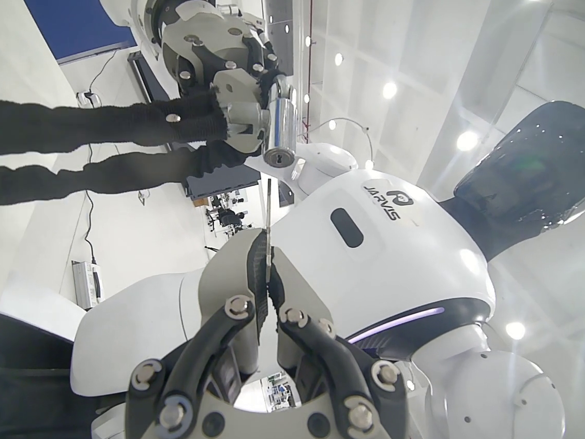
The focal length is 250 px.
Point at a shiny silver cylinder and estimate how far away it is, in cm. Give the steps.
Position in the image: (282, 131)
Edges: (270, 120), (296, 123)
Span in the image = sqrt((296 - 270)^2 + (123 - 120)^2) = 26 px
Real span: about 1.4 cm
Depth = focal length * real span / span in the image = 250 * 1.4 / 26 = 13.5 cm
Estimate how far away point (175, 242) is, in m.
3.031
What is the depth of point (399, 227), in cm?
29.2
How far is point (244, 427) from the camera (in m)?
0.057
